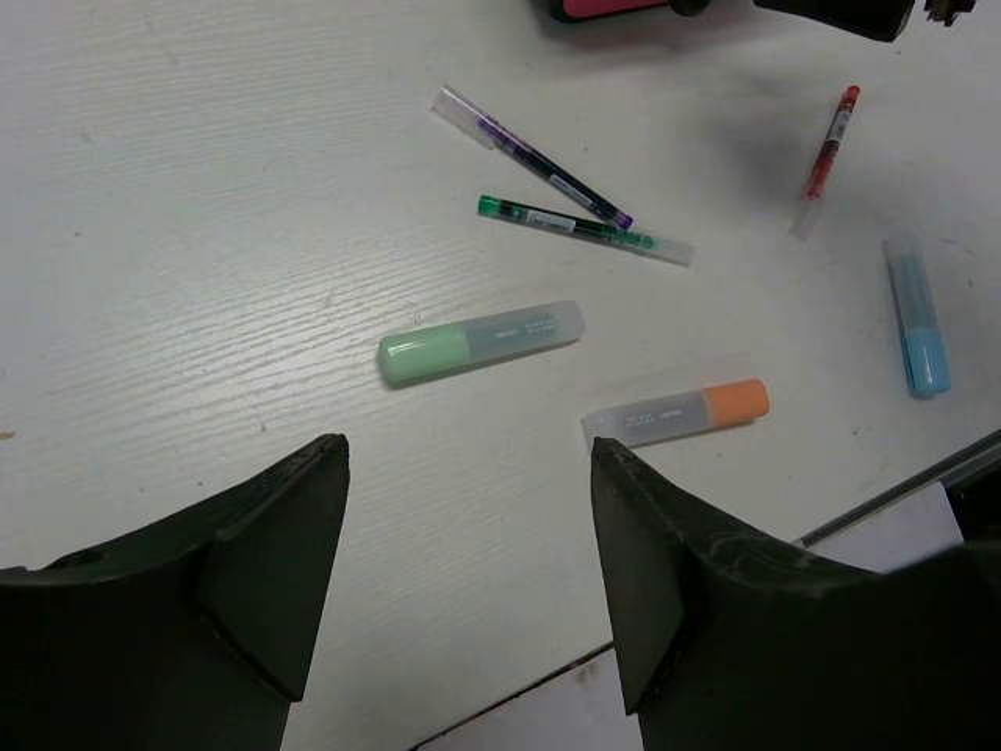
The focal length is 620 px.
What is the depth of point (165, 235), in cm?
31.3
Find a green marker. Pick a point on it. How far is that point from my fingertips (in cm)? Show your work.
Where the fingertips would meet: pixel (466, 450), depth ≈ 14.9 cm
Green marker: pixel (435, 351), depth ≈ 32.4 cm
Ahead = object depth - fingertip depth = 32.4 - 14.9 = 17.5 cm
Right of the fingertips ≈ -2.3 cm
Down from the fingertips ≈ -3.3 cm
Total distance = sqrt(ahead^2 + right^2 + down^2) = sqrt(17.5^2 + (-2.3)^2 + (-3.3)^2) = 18.0 cm
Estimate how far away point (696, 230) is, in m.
0.40
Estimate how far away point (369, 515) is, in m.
0.32
